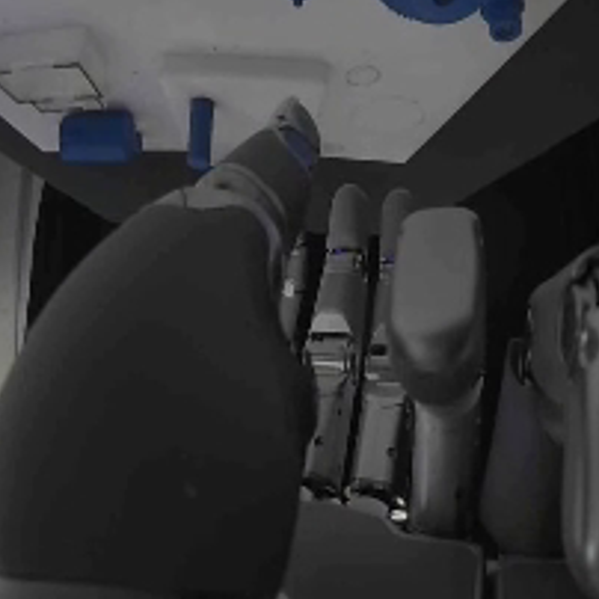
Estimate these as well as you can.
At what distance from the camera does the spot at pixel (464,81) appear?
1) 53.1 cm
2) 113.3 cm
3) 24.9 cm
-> 3)
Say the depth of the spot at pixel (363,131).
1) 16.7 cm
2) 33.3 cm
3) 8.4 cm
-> 2)
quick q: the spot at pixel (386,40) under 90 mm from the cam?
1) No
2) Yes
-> 1)
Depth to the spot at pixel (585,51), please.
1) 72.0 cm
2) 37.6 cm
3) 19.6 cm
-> 3)
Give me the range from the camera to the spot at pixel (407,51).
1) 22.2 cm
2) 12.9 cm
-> 1)
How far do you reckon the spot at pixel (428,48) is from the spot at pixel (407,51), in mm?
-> 13 mm
